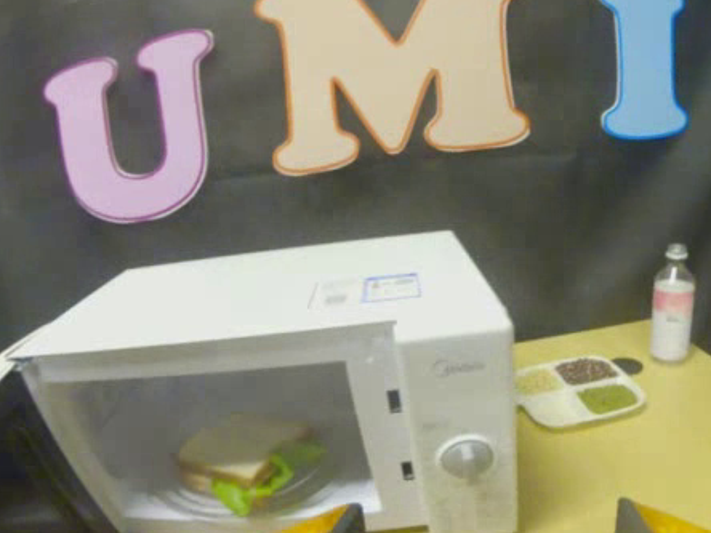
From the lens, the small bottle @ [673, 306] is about 595 millimeters away.
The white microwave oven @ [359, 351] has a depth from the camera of 353 millimeters.
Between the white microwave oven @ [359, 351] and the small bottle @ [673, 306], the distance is 487 millimeters.
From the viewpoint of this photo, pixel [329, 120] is 674 millimeters away.
